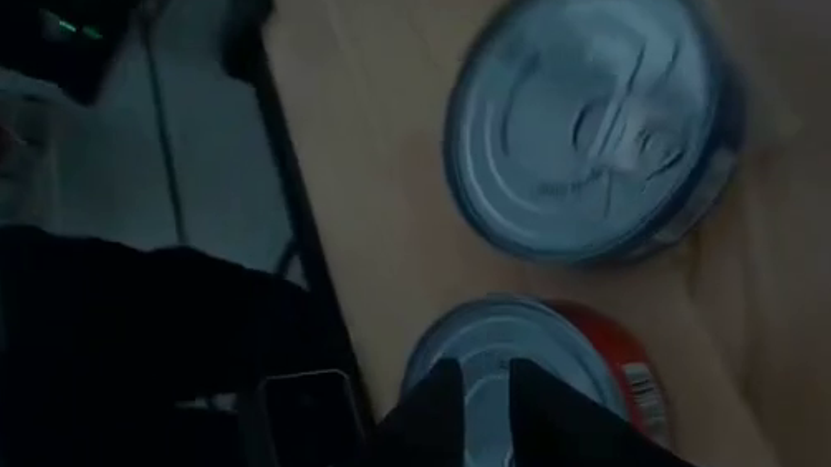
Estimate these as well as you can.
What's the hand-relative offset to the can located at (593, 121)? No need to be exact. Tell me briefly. That's 3 cm to the right, 5 cm up and 6 cm forward.
